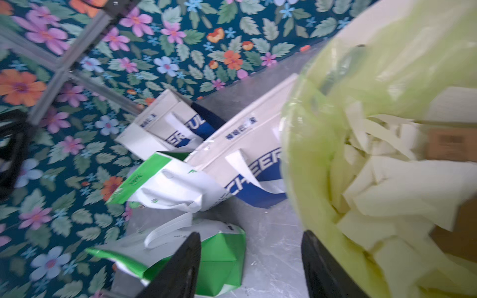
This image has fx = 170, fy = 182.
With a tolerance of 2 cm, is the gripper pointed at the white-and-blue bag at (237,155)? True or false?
False.
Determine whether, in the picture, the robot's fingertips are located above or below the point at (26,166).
Below.
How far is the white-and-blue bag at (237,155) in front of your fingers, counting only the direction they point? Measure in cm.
16.6 cm.
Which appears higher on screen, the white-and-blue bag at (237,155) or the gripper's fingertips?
The white-and-blue bag at (237,155).
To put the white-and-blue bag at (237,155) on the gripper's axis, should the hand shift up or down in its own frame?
Down.
